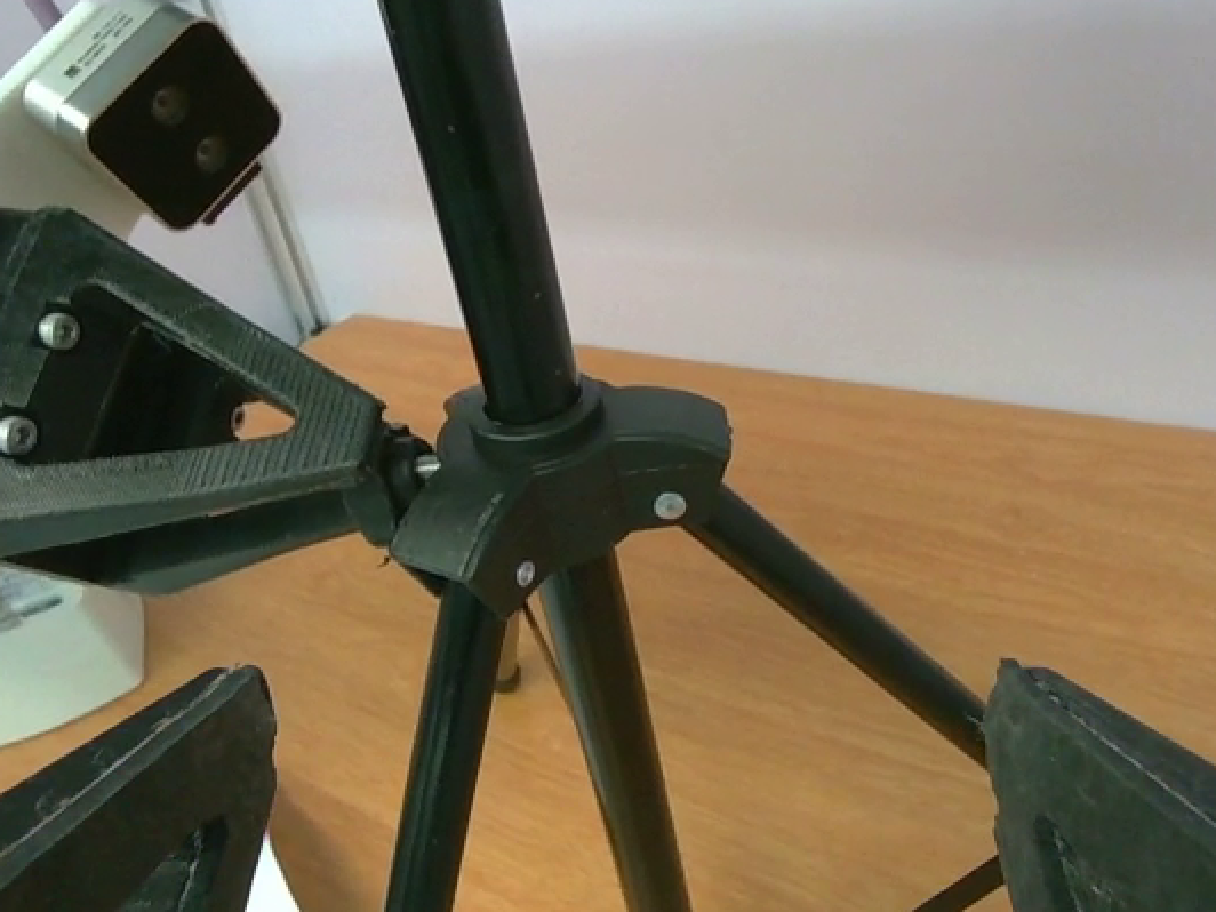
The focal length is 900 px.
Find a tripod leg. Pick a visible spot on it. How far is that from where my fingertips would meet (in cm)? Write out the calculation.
Where the fingertips would meet: at (627, 717), depth ≈ 9.5 cm
Tripod leg: at (586, 604), depth ≈ 18.4 cm
Forward = object depth − fingertip depth = 18.4 − 9.5 = 8.9 cm
Right of the fingertips ≈ -0.8 cm
Down from the fingertips ≈ 0.8 cm
Total distance = √(forward² + right² + down²) = √(8.9² + (-0.8)² + 0.8²) = 9.0 cm
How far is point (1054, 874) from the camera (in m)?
0.081
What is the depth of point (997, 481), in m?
0.555
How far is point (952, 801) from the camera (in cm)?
37.9
